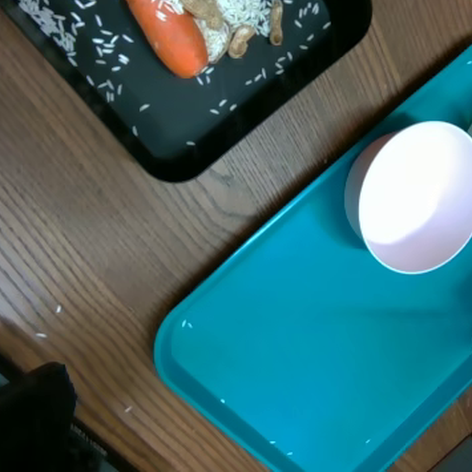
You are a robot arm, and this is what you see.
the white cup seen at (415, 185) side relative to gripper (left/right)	right
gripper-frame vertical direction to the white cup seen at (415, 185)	down
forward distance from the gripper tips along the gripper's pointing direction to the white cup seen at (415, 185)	0.278 m
